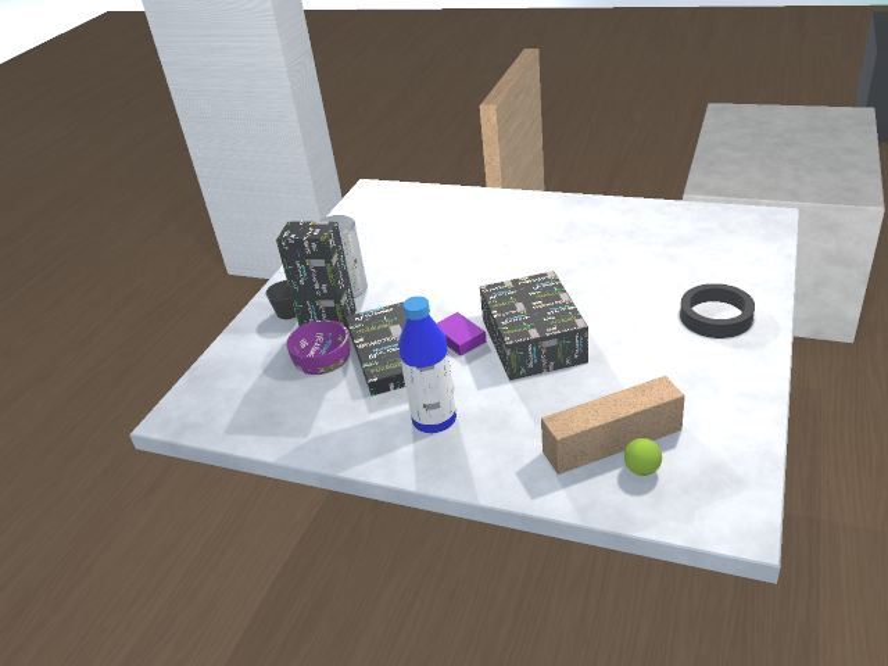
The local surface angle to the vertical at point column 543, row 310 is 90°.
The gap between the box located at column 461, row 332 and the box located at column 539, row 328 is 0.3 inches.
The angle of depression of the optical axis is 37°.
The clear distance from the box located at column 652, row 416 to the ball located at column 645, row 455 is 0.5 inches.
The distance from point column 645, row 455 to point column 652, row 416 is 2.4 inches.
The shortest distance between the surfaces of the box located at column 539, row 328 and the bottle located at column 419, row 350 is 3.5 inches.
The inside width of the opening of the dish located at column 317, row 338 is 3.2 inches.
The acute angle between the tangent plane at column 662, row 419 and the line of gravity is 0°.
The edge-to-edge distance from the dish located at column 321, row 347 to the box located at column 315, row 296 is 0.8 inches.
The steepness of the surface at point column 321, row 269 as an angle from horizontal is 90°.
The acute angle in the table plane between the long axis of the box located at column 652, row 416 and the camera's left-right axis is 20°.
